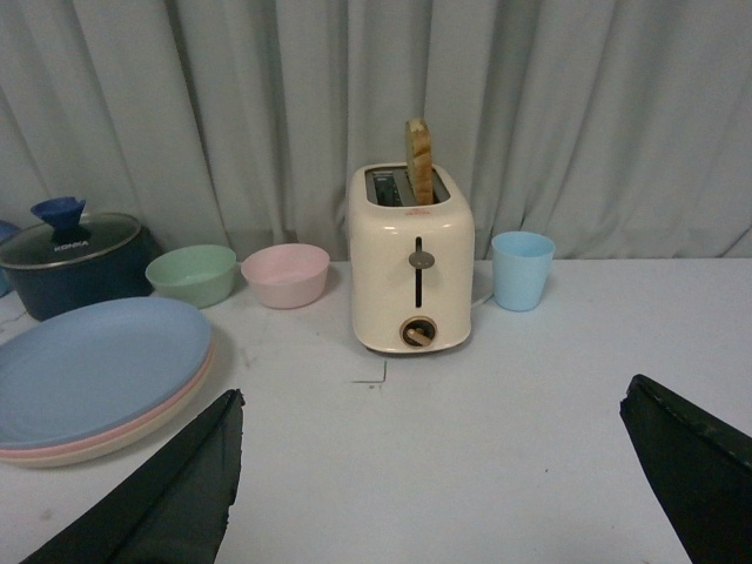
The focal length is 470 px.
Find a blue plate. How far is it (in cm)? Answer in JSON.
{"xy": [102, 363], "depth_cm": 50.5}
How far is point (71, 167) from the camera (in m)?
0.63
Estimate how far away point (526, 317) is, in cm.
58.3
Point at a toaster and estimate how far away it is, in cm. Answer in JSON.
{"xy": [411, 252], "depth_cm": 44.6}
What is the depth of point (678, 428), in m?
0.08
